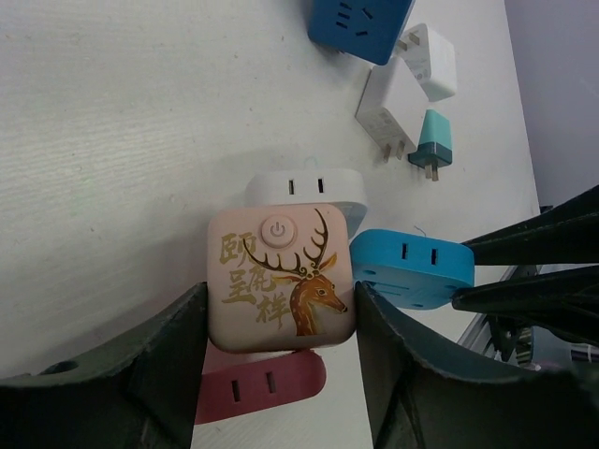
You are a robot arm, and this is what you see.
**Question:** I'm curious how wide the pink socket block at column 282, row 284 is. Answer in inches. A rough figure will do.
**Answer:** Approximately 2 inches.

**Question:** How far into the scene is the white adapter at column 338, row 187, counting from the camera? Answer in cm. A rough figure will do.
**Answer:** The depth is 16 centimeters.

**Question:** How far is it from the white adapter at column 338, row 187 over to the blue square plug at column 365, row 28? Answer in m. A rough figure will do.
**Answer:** Roughly 0.13 meters in a straight line.

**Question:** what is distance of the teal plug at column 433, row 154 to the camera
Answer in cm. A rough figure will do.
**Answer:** 32 centimeters from the camera.

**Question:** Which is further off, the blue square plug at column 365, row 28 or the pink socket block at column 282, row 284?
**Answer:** The blue square plug is further.

